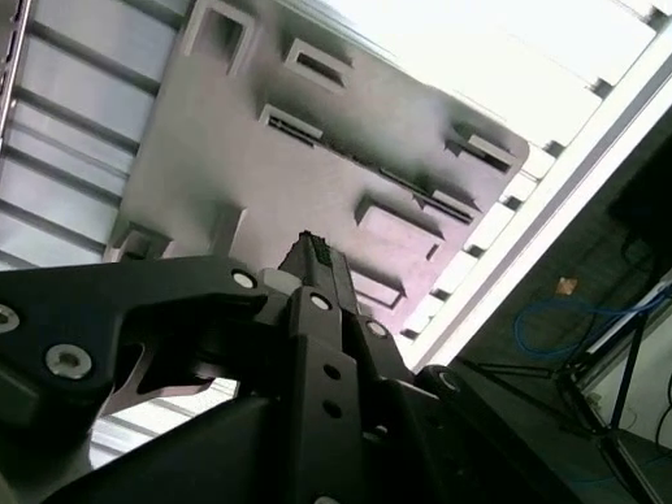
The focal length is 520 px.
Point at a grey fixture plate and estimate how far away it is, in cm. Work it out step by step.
Pixel: (221, 183)
Opposite edges: (159, 95), (454, 254)
Size in pixels = √((454 − 159)² + (254 − 95)²) = 335 px
Physical size ≈ 21.5 cm
Distance from the camera = focal length × physical size / size in pixels = 520 × 21.5 / 335 = 33.4 cm
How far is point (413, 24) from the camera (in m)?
0.282
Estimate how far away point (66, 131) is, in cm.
32.3
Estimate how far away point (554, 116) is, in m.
0.305
